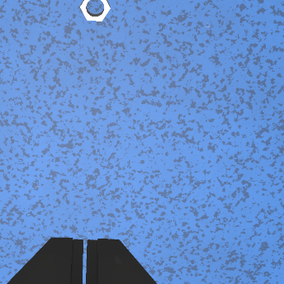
measured depth of the nut at (90, 15) = 8.1 inches
distance the nut at (90, 15) to pixel (227, 282) = 5.6 inches
viewer distance to pixel (76, 165) = 9.3 inches
pixel (76, 165)–pixel (270, 151) distance = 3.2 inches
further back: pixel (227, 282) or pixel (196, 111) = pixel (227, 282)
lens-to-pixel (270, 151) distance = 9.4 inches
pixel (256, 166) distance from lens = 9.5 inches
